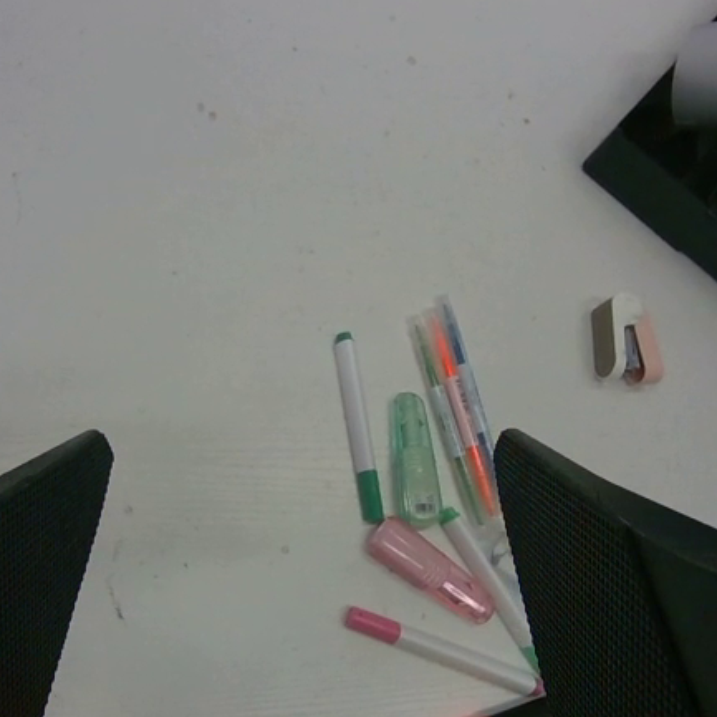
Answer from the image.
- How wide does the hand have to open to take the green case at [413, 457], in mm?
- 27 mm
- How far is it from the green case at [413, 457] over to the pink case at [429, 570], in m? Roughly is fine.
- 0.07 m
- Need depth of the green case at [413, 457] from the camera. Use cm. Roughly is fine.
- 40 cm
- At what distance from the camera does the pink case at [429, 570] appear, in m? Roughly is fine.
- 0.38 m
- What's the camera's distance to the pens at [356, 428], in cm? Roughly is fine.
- 41 cm
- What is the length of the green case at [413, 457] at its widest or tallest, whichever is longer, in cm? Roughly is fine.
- 9 cm
